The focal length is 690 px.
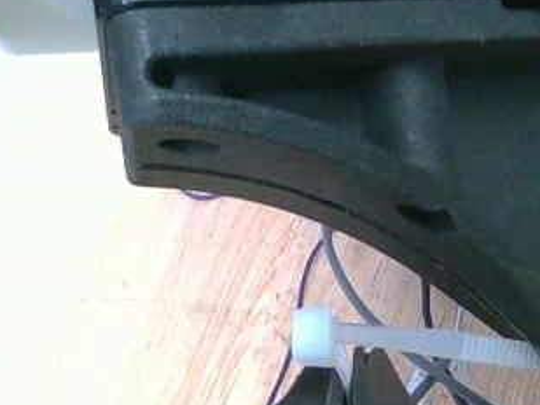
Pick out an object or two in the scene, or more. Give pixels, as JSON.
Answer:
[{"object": "zip tie", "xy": [443, 346]}]

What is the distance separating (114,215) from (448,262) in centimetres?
30.1

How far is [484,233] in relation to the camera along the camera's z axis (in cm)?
9.0

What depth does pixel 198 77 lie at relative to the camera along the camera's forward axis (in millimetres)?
81

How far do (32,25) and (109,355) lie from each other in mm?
248

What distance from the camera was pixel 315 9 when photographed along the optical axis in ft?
0.265

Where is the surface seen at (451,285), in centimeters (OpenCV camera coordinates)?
(3.1, 1.4, 11.4)

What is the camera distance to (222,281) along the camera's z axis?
0.979ft

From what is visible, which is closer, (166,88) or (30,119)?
(166,88)

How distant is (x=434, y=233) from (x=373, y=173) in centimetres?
1.5

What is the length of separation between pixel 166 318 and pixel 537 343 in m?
0.230

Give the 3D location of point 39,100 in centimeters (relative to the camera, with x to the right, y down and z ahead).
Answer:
(-16.2, -7.1, 51.7)

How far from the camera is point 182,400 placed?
284 mm

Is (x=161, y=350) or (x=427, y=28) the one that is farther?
(x=161, y=350)

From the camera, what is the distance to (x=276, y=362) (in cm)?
25.8

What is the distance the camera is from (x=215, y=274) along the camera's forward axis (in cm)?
30.4

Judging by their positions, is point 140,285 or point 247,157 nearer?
point 247,157

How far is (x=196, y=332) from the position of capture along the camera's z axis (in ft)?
0.971
